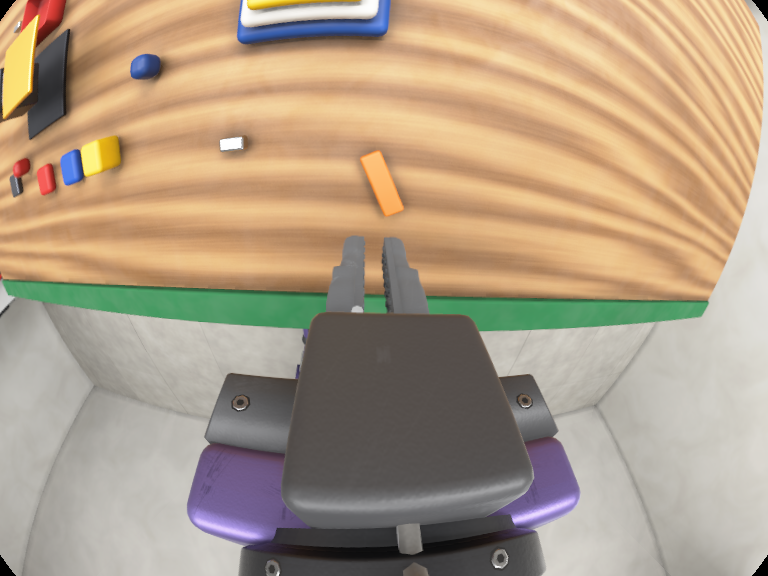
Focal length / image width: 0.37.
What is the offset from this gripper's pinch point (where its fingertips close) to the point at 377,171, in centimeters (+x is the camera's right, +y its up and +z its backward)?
(0.1, 8.0, -6.7)

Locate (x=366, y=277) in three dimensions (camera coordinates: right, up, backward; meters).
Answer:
(-0.019, 0.011, -0.306)

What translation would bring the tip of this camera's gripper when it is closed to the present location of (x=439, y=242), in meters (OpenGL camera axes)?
(0.064, 0.024, -0.120)

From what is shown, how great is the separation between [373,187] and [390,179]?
17 mm

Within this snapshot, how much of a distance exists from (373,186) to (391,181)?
1.7 cm

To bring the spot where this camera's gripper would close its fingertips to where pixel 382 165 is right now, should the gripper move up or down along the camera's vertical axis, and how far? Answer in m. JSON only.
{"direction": "up", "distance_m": 0.084}

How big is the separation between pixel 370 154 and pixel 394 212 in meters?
0.059

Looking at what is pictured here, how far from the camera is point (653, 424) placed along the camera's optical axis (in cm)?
134.5

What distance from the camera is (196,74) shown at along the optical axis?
17.0 cm

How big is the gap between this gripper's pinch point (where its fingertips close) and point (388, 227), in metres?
0.115

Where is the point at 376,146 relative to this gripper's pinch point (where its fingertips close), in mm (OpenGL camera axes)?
(0, 103, -64)

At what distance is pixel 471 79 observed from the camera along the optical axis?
196 mm

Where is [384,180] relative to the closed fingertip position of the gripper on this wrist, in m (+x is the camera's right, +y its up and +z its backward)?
(0.007, 0.073, -0.072)

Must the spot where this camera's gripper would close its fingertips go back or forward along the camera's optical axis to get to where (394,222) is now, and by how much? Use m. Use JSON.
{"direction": "forward", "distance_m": 0.106}

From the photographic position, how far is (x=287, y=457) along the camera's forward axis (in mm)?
28

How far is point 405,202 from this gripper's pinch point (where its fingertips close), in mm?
115

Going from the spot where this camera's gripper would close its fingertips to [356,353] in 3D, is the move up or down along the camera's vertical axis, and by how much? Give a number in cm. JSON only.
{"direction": "down", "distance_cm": 3.3}

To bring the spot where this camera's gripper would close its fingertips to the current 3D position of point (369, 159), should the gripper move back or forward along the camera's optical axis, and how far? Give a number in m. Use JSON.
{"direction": "forward", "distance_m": 0.061}

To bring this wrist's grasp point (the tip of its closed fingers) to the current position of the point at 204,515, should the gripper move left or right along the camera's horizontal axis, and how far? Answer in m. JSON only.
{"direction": "left", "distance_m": 0.026}

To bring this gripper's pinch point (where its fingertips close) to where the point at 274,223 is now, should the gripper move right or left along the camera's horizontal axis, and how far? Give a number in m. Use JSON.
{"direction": "left", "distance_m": 0.104}
